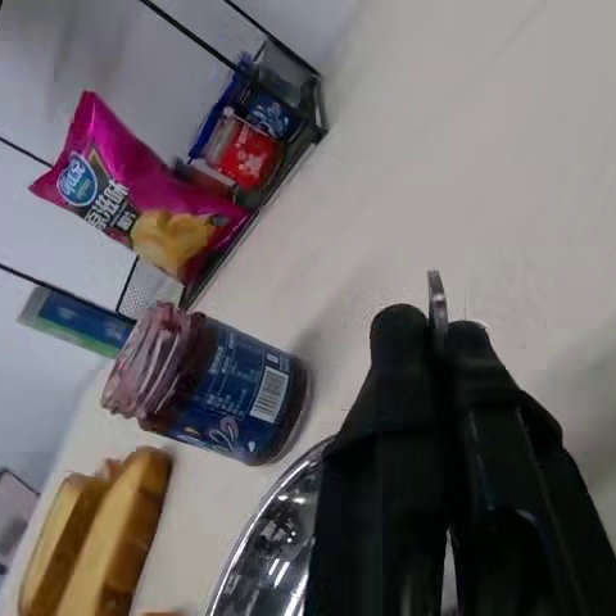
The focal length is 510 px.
Prompt: In three-dimensional space, how far apart are the toasted slice at [102, 587] and the jam at [200, 384]?
[A] 18.9 centimetres [B] 54.9 centimetres [C] 32.2 centimetres [D] 93.4 centimetres
Response: [A]

Prompt: Say the depth of the toasted slice at [102, 587].
[A] 30.4 centimetres [B] 55.3 centimetres [C] 16.8 centimetres [D] 9.2 centimetres
Response: [A]

Prompt: How far into the scene is the jam, counting from the camera?
[A] 21.3 centimetres [B] 39.2 centimetres
Response: [A]

Prompt: Along its longest axis, how long is the jam?
[A] 9.0 centimetres [B] 13.8 centimetres
Response: [A]

Prompt: The jam: how wide?
[A] 5.4 centimetres [B] 2.7 centimetres [C] 10.7 centimetres
Response: [A]

